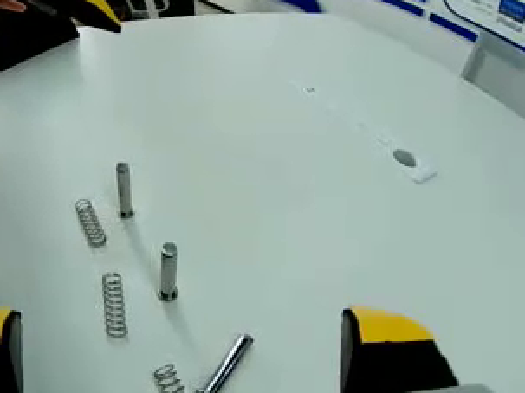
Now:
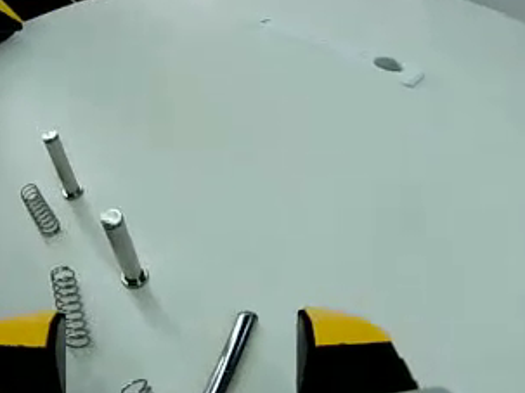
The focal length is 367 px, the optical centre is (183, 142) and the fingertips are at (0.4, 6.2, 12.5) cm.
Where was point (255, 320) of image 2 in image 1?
[251, 342]
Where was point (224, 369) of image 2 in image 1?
[221, 372]
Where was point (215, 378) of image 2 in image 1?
[214, 376]
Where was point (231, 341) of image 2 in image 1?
[230, 354]
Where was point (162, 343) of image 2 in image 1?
[180, 345]
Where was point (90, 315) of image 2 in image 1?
[128, 314]
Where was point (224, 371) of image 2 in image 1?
[221, 373]
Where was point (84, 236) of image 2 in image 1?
[129, 252]
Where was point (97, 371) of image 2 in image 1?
[129, 356]
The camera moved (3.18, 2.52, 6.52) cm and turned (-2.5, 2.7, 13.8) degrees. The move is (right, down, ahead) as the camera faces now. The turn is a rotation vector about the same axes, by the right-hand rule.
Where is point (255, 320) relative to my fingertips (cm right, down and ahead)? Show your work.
Match in image 1: (251, 342)
Lens distortion: too large to triangulate
Depth by eye ≈ 17.8 cm
Right of the camera ≈ 3.9 cm
Down from the camera ≈ 9.5 cm
Offset = (right, down, depth) - fingertips = (3.9, 9.5, 17.8) - (0.4, 6.2, 12.5) = (3.5, 3.3, 5.3) cm
Would closing now pinch that exact spot? no
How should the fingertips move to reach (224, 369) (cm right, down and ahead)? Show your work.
Match in image 1: (221, 372)
Lens distortion: too large to triangulate
Depth by eye ≈ 15.4 cm
Right of the camera ≈ 2.0 cm
Down from the camera ≈ 11.1 cm
Offset = (right, down, depth) - fingertips = (2.0, 11.1, 15.4) - (0.4, 6.2, 12.5) = (1.6, 4.9, 2.9) cm
Would closing now pinch that exact spot? no
